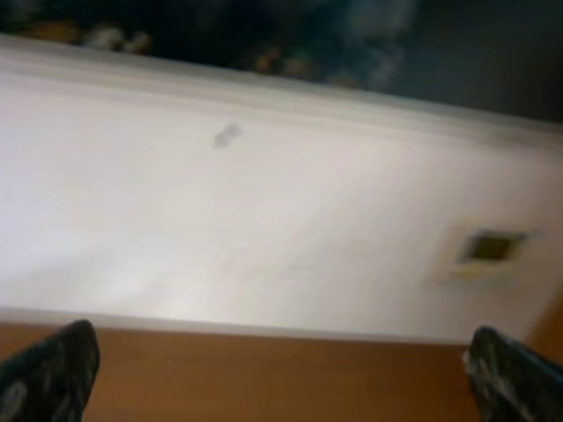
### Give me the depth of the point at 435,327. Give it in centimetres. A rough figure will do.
66 centimetres

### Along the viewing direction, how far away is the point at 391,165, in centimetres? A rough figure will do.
50 centimetres

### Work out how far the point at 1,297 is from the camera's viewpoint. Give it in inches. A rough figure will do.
22 inches

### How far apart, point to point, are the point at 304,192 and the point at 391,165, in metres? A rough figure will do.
0.12 metres

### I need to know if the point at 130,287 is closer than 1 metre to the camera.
Yes

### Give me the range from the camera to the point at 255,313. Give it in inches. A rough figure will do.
24 inches

